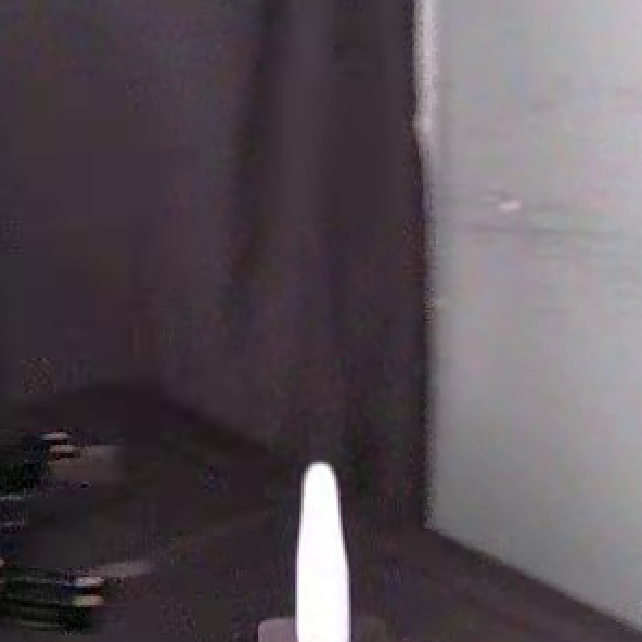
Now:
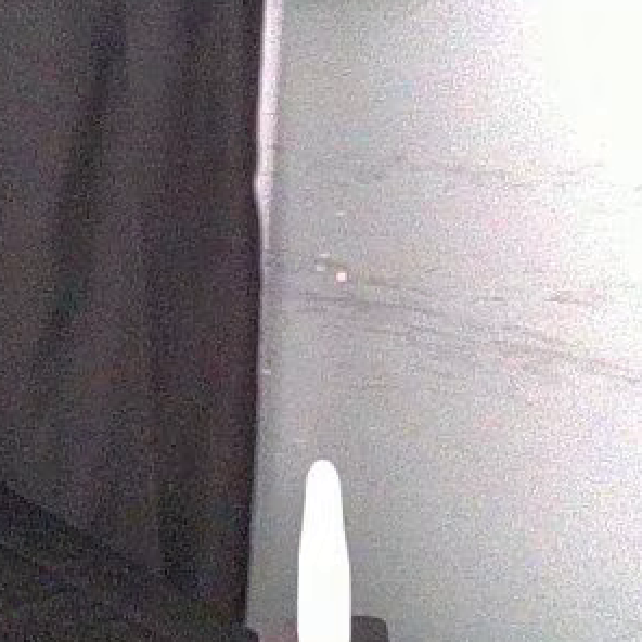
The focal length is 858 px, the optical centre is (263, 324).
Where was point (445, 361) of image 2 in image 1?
[619, 281]
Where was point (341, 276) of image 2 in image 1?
[509, 206]
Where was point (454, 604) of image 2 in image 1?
[635, 515]
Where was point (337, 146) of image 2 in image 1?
[500, 77]
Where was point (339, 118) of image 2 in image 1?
[501, 49]
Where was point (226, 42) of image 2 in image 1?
out of view
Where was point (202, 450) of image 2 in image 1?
[382, 377]
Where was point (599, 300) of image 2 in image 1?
out of view
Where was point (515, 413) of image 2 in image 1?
out of view
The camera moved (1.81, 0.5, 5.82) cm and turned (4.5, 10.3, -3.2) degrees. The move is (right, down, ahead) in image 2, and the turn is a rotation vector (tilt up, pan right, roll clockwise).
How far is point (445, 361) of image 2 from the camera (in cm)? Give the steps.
Match in image 1: (619, 281)
Lens distortion: small
With the camera's turn undone = (619, 281) rotated by (-4.5, -10.3, 3.2) degrees = (449, 364)
Parallax in x = 449 − 445 = 4 px, too small to triangulate
Depth ≈ 74.6 cm
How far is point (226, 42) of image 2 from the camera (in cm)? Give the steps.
Match in image 1: out of view, so can't triangulate
Depth ≈ 80.2 cm
